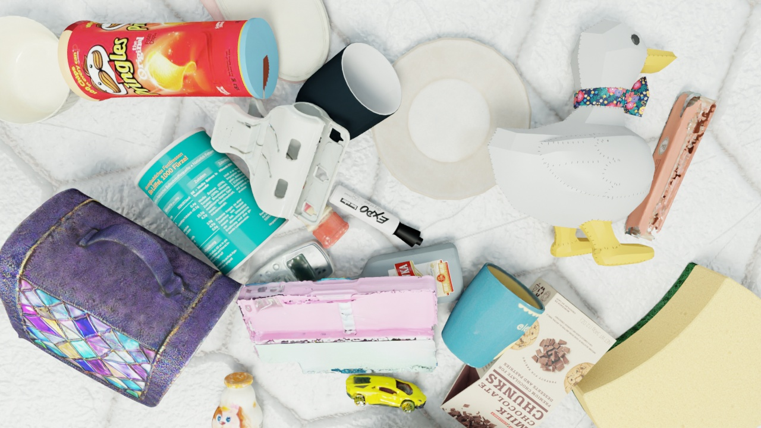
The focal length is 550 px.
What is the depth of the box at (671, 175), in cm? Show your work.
Endpoints: (699, 95), (635, 236)
True size ≈ 18.8 cm
Size in the image = √((699 - 635)² + (236 - 95)²) = 155 px
Distance = focal length × true size / size in the image = 550 × 18.8 / 155 = 66.7 cm
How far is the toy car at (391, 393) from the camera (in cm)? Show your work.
Endpoints: (345, 387), (426, 398)
True size ≈ 10.4 cm
Size in the image = √((426 - 345)² + (398 - 387)²) = 82 px
Distance = focal length × true size / size in the image = 550 × 10.4 / 82 = 69.8 cm
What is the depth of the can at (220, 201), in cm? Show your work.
Endpoints: (161, 150), (256, 249)
True size ≈ 15.7 cm
Size in the image = √((256 - 161)² + (249 - 150)²) = 137 px
Distance = focal length × true size / size in the image = 550 × 15.7 / 137 = 63.0 cm
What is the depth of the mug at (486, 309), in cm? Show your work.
Endpoints: (518, 280), (458, 358)
True size ≈ 11.8 cm
Size in the image = √((518 - 458)² + (358 - 280)²) = 98 px
Distance = focal length × true size / size in the image = 550 × 11.8 / 98 = 66.2 cm
